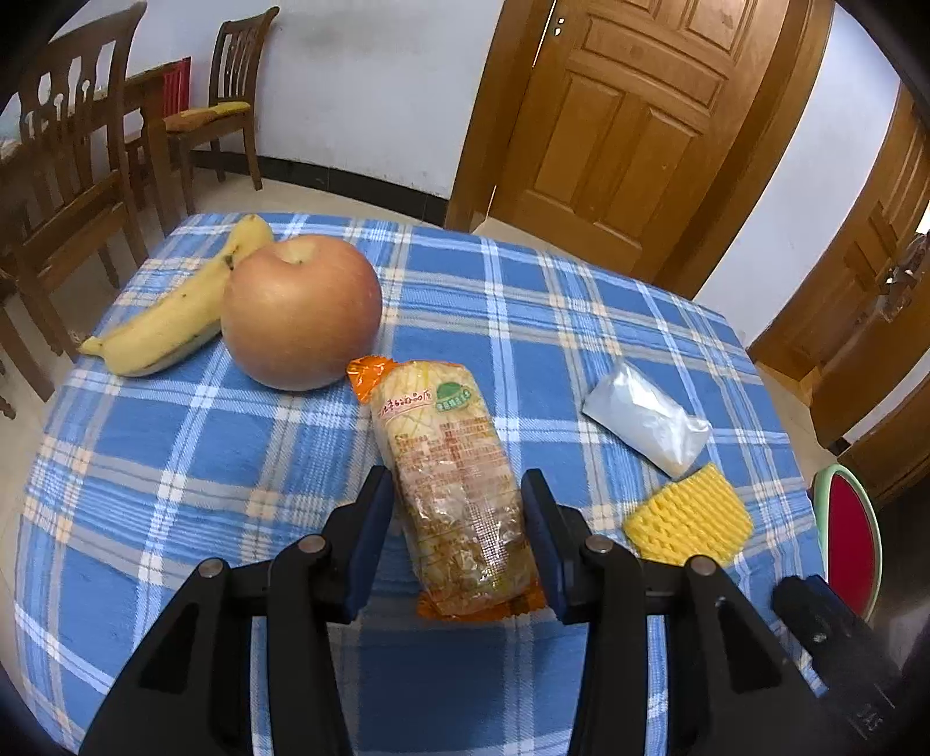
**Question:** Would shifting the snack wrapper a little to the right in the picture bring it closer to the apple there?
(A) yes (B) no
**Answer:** B

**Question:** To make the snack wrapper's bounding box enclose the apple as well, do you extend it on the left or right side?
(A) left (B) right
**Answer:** A

